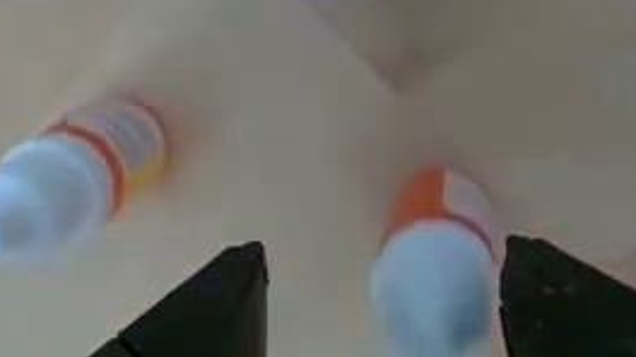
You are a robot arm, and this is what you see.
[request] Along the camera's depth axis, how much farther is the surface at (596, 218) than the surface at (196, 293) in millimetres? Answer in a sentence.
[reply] Along the optical axis, the surface at (596, 218) is offset behind the surface at (196, 293) by 54 mm.
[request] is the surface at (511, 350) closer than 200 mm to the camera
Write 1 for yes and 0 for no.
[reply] 1
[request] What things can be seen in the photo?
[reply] Two bottles with pale caps and the dark gripper fingers are in view over a beige surface.
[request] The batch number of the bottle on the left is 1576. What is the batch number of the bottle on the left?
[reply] Its batch number is 1576.
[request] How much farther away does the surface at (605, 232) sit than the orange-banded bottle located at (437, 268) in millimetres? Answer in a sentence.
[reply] The depth of the surface at (605, 232) minus the depth of the orange-banded bottle located at (437, 268) comes out to 29 mm.
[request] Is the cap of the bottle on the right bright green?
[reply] No, that cap is a pale bluish white.
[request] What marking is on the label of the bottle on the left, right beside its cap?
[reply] An orange-red band
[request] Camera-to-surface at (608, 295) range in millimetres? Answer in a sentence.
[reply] Seen from the camera, the surface at (608, 295) lies at a depth of 86 mm.
